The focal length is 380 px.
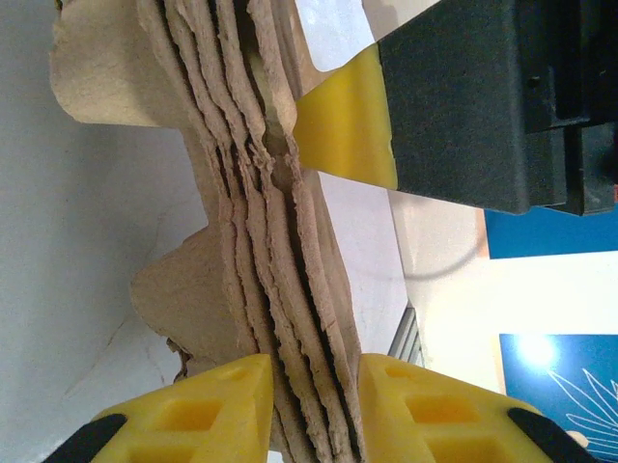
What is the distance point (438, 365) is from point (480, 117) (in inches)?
25.32

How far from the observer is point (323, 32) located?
322mm

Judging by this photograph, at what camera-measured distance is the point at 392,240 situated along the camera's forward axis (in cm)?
55.2

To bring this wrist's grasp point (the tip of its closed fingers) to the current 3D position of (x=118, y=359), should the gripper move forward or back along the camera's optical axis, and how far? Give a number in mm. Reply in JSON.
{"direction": "forward", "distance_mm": 56}

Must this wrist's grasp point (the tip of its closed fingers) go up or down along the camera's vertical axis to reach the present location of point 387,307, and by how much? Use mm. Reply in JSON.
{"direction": "down", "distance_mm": 65}

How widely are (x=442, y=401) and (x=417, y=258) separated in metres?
0.56

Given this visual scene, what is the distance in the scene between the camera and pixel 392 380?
7.5 cm

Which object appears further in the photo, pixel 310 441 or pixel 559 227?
pixel 559 227

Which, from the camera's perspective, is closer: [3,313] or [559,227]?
[3,313]

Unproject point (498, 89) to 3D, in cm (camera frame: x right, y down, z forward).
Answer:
(4.1, -3.1, 8.2)

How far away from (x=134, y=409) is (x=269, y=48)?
0.241 feet

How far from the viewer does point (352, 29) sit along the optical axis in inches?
15.55

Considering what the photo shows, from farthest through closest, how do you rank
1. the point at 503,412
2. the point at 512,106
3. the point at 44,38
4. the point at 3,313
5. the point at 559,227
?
the point at 559,227
the point at 44,38
the point at 3,313
the point at 512,106
the point at 503,412

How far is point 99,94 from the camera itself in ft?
0.32

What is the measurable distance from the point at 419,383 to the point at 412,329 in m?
0.56

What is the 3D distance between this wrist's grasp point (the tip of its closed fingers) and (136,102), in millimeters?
83

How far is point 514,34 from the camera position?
80mm

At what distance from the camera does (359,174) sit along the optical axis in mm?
97

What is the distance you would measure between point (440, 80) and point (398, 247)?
1.681ft

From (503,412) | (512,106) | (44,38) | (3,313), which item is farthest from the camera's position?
(44,38)

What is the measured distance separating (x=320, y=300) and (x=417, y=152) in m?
0.04

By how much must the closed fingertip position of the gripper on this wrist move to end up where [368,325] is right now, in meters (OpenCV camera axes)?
(0.063, 0.070, 0.326)

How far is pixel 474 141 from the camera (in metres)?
0.09

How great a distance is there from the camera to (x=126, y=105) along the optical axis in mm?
99

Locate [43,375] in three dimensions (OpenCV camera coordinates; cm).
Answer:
(-8.8, 4.8, 12.5)

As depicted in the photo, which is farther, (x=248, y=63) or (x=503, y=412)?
(x=248, y=63)

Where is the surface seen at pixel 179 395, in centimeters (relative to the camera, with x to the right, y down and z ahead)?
(-2.4, 3.1, 7.1)
